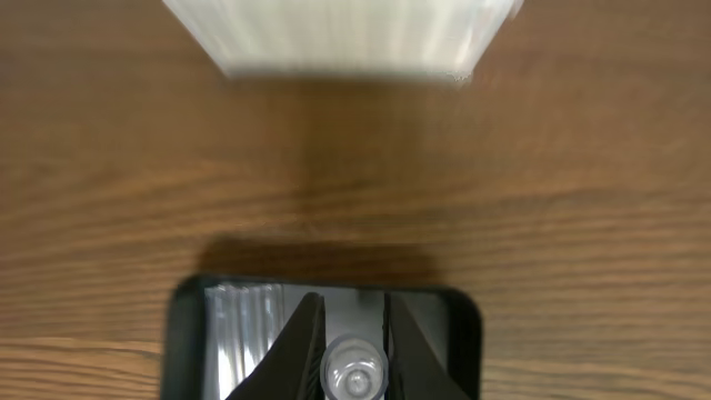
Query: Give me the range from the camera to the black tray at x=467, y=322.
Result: 21.8 cm
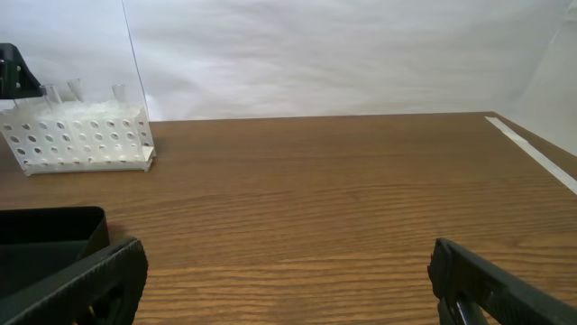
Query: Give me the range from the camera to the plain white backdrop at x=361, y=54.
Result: 58.7 cm
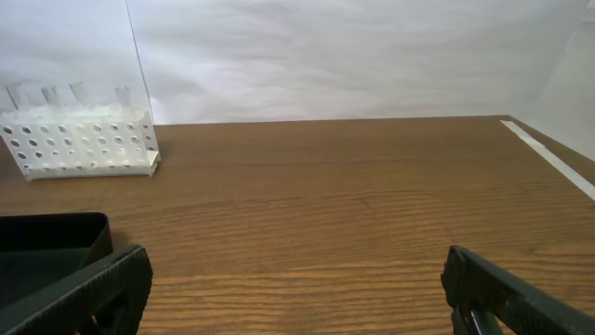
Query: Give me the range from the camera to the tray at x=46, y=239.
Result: 31.6 cm
